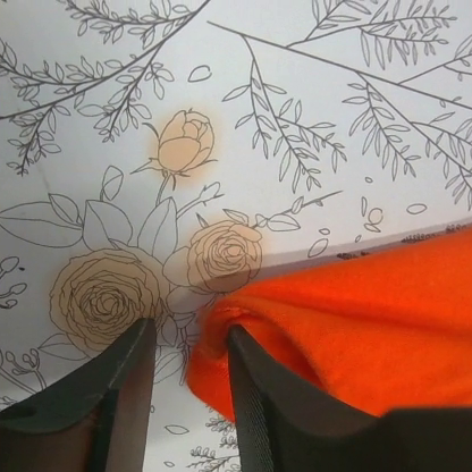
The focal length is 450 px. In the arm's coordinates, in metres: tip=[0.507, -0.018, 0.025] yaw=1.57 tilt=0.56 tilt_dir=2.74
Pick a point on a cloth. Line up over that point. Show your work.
Cloth: at (448, 320)
Spot straight below the gripper: (183, 320)
Offset right in the picture ≈ 0.097 m
Offset up in the picture ≈ -0.003 m
Picture right, in the arm's axes = (cos(yaw), sin(yaw)) = (cos(1.57), sin(1.57)) = (0.001, 1.000)
Picture up, in the arm's axes = (-sin(yaw), cos(yaw)) = (-1.000, 0.001)
Move = offset right × picture right + offset up × picture up = 0.097 × (0.001, 1.000) + (-0.003) × (-1.000, 0.001) = (0.003, 0.097) m
Goal = tip + move = (0.507, -0.018) + (0.003, 0.097) = (0.510, 0.079) m
Length of the move = √(0.003² + 0.097²) = 0.097 m
Already lined up (within 0.02 m)? 0.097 ≥ 0.02, so no
